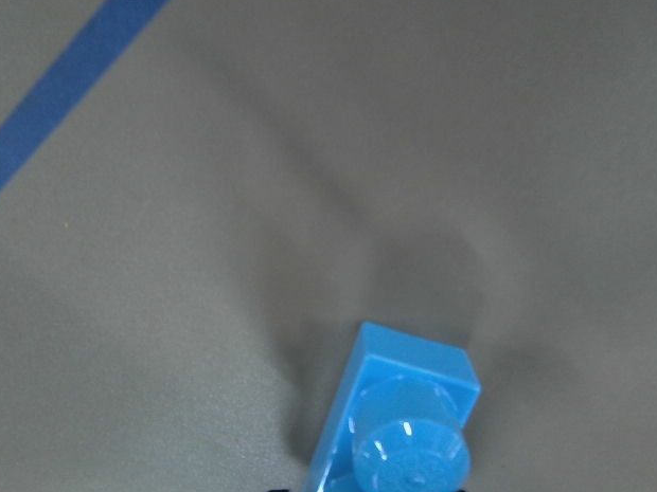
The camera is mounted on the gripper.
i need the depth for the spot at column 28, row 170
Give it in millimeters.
From the viewpoint of this photo, the spot at column 28, row 170 is 128 mm away.

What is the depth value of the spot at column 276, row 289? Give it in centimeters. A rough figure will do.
Relative to the camera, the spot at column 276, row 289 sits at a depth of 14 cm.

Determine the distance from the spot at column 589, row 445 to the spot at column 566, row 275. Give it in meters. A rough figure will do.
Measured in 3D, the distance from the spot at column 589, row 445 to the spot at column 566, row 275 is 0.06 m.

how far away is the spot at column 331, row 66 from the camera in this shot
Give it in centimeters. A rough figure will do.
Measured from the camera, the spot at column 331, row 66 is 12 cm away.

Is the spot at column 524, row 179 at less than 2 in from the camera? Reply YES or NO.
NO

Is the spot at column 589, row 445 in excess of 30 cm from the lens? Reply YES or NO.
NO

